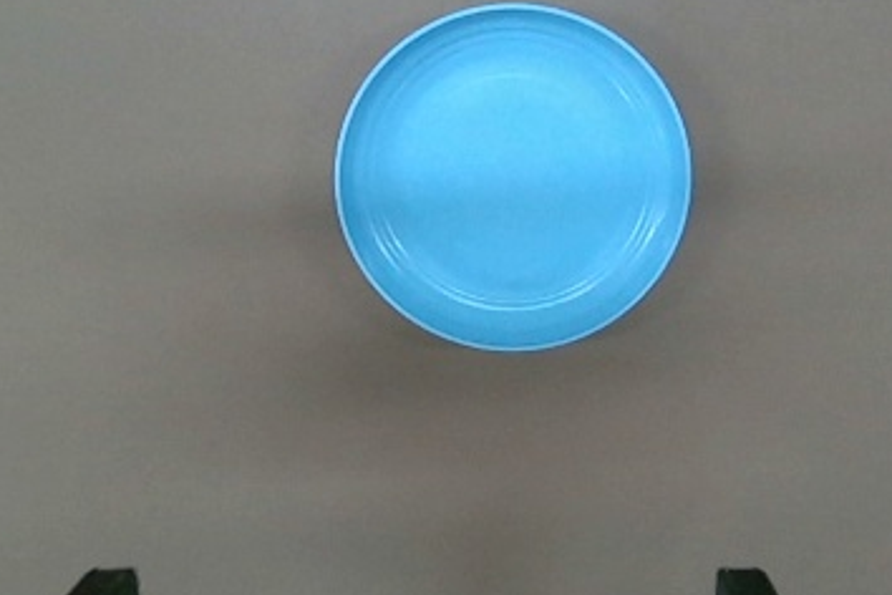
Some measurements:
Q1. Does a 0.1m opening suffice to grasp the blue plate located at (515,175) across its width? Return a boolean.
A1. false

